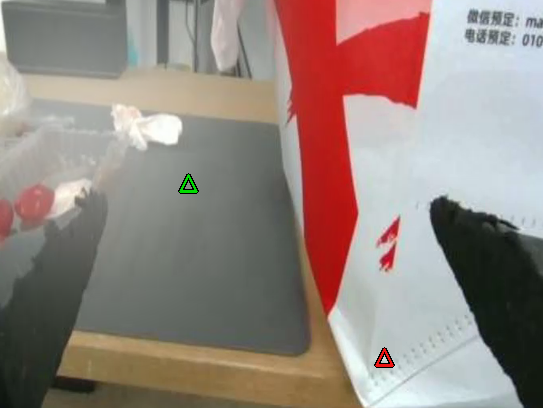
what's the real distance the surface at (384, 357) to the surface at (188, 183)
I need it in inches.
About 10.6 inches.
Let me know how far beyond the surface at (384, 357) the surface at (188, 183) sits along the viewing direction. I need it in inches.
About 8.0 inches.
